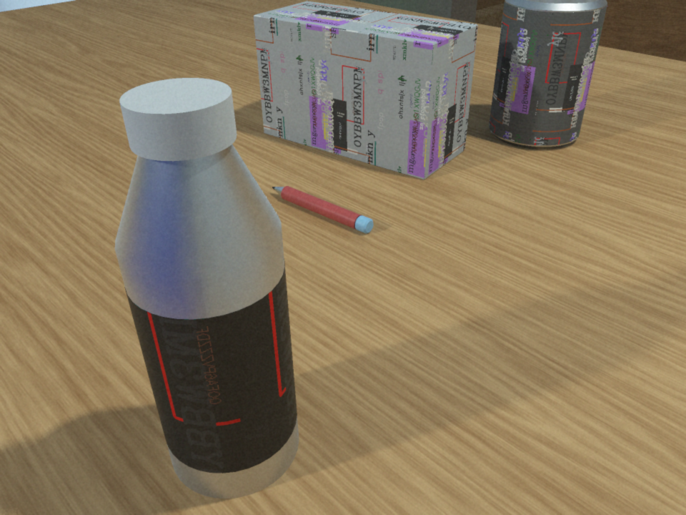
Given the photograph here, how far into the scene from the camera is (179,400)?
0.20 meters

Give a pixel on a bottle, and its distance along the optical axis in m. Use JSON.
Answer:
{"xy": [207, 290], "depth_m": 0.171}

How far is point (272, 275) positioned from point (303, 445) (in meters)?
0.09

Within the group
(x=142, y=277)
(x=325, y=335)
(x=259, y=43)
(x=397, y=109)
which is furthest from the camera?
(x=259, y=43)

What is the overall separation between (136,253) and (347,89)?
306 mm

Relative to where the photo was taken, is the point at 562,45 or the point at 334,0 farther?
the point at 334,0

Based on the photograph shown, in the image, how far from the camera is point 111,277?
0.34 m

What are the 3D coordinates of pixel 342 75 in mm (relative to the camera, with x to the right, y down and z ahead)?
(0, -134, 441)

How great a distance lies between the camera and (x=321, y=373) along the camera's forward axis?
10.92 inches

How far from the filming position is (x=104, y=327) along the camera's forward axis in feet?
1.01

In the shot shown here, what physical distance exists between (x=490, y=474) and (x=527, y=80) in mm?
324

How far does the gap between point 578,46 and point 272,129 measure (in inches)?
9.71

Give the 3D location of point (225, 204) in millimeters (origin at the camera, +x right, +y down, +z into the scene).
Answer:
(-33, -15, 169)

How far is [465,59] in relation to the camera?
1.417ft

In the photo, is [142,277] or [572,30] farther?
[572,30]

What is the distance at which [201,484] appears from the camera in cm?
22.1

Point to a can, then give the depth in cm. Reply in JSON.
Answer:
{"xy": [544, 71], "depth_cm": 44.7}

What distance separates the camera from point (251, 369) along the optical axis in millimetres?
194

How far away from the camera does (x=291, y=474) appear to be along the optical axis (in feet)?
0.76
